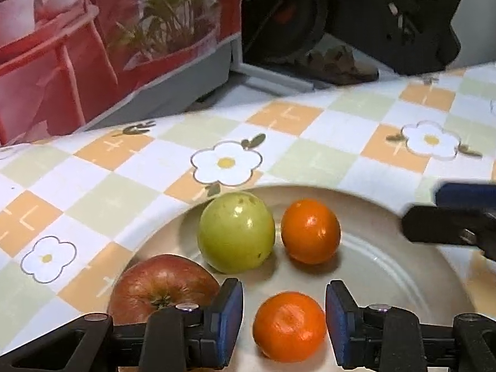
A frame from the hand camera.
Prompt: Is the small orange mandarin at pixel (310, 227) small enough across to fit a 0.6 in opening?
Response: No

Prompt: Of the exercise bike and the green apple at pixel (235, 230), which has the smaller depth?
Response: green apple

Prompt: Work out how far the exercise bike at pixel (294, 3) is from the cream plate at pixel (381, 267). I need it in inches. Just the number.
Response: 44

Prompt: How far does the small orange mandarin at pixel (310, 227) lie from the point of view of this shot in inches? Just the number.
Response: 9

